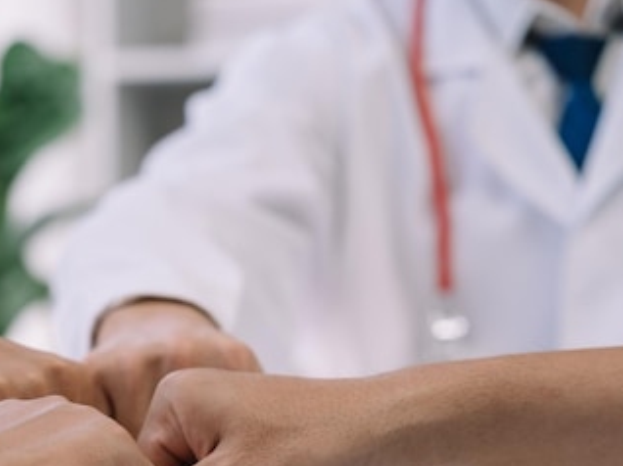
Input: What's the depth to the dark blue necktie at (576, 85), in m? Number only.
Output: 2.34
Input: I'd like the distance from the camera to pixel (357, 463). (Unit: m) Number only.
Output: 1.66
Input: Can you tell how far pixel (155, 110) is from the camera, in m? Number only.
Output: 3.40
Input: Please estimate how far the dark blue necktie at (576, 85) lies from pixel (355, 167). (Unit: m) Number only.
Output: 0.22
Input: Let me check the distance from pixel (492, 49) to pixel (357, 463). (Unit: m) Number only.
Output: 0.83
